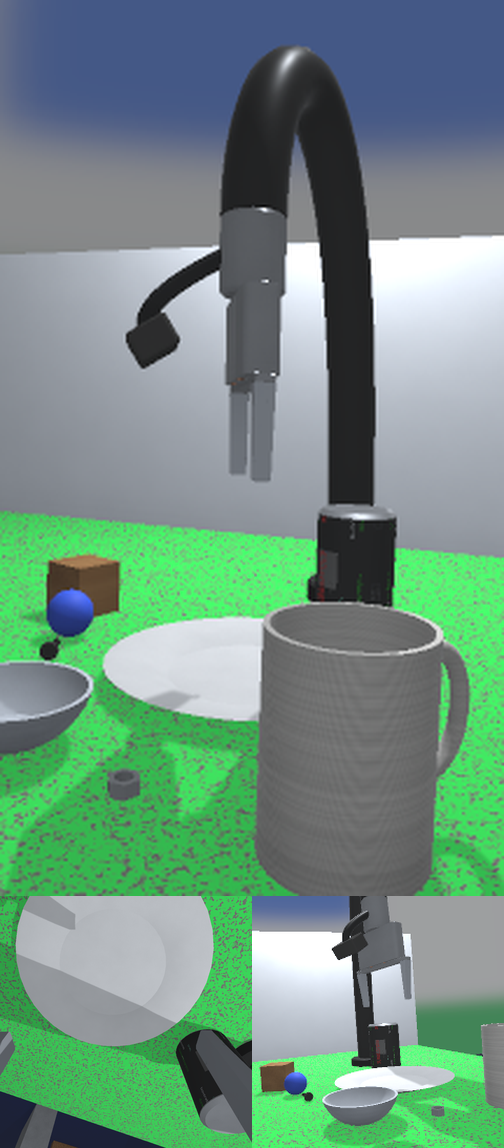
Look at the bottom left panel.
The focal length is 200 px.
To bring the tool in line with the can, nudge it right.
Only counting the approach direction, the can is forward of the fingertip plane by 55 millimetres.
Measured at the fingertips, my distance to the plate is 147 millimetres.
